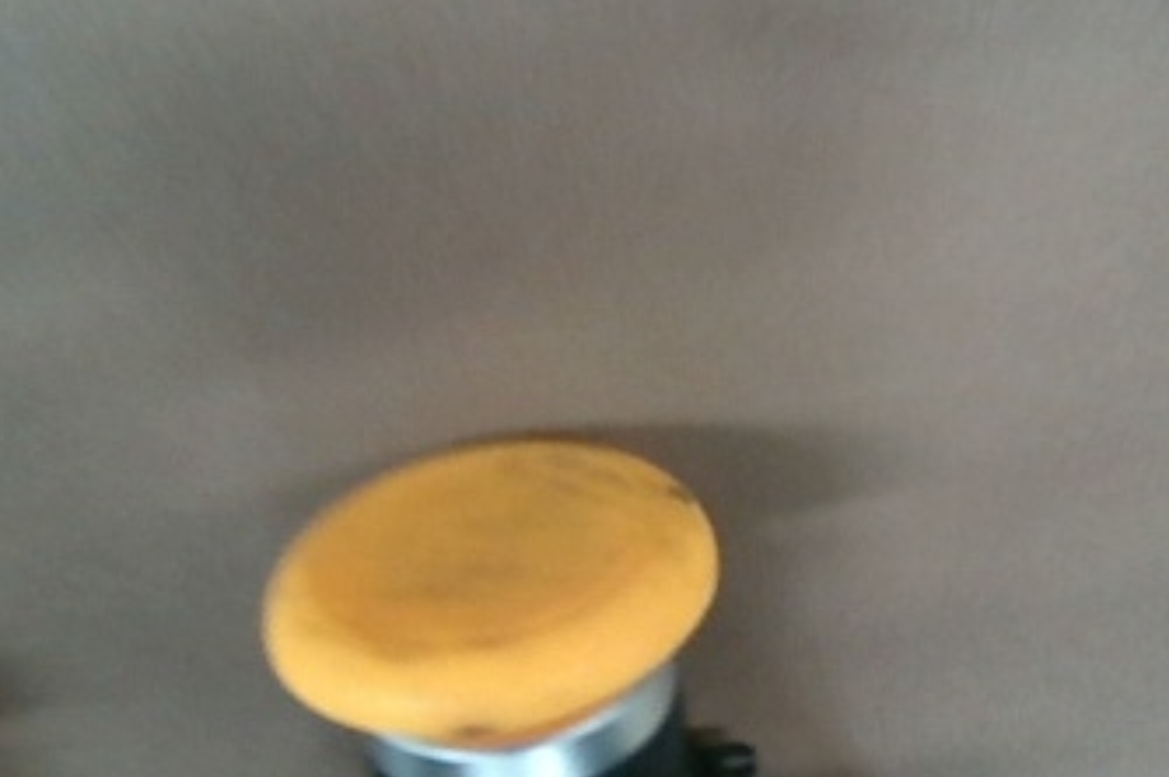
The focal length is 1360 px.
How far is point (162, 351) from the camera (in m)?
0.127
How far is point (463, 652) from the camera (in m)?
0.109
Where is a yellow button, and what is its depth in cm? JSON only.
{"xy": [495, 593], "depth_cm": 11.3}
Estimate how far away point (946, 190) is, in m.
0.125
